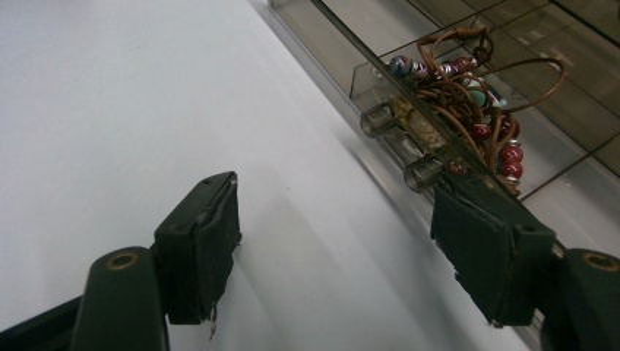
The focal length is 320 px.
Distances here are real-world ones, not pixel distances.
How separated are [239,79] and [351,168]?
2.65 inches

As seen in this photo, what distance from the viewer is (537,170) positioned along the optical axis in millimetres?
126

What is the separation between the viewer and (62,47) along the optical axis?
154 millimetres

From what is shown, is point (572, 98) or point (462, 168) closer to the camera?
point (462, 168)

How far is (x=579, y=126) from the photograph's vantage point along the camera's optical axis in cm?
13.6

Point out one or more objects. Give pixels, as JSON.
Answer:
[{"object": "handle", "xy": [395, 144]}]

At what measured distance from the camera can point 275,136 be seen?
0.430 feet

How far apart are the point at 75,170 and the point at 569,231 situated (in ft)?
0.610

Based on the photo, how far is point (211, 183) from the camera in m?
0.086

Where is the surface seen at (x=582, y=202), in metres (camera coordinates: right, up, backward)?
(0.104, -0.010, -0.120)

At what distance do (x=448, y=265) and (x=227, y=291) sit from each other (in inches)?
2.90

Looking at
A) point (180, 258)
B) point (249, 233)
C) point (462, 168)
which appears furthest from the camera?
point (249, 233)

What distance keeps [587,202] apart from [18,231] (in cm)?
20.7

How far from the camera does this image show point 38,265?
0.343ft

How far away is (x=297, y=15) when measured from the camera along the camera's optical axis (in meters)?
0.165

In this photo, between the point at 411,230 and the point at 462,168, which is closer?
the point at 462,168

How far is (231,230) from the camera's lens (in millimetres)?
86

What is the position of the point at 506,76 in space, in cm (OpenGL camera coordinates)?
(9.2, 4.6, -14.8)
